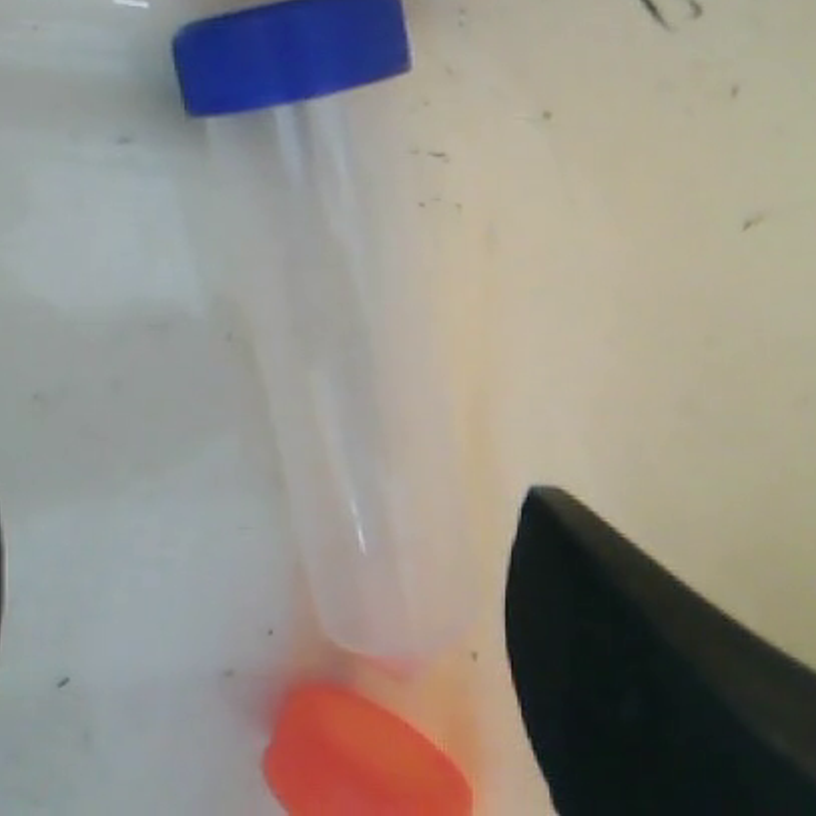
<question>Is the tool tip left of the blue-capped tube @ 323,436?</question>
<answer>yes</answer>
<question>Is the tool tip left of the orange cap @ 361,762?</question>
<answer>yes</answer>
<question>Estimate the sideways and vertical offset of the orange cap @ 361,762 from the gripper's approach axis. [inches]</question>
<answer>right 0.6 in, then down 2.1 in</answer>
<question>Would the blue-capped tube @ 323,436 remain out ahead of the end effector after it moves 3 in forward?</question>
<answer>no</answer>
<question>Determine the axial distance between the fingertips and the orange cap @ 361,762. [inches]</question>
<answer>0.8 in</answer>
